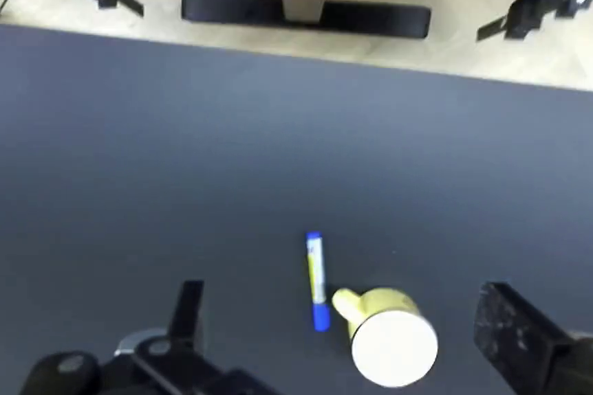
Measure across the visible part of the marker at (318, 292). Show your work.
Physical span ≈ 12.8 cm
Edges: (313, 232), (322, 331)
Apparent span = √((322 - 313)² + (331 - 232)²) = 99 px
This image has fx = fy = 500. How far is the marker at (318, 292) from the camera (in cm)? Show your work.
Depth = focal length × physical span / apparent span = 500 × 12.8 / 99 = 64.6 cm
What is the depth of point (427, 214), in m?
0.601
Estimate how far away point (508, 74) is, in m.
1.291
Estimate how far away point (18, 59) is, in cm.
59.8
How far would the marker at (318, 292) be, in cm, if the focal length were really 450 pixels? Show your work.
Depth = focal length × physical span / apparent span = 450 × 12.8 / 99 = 58.2 cm
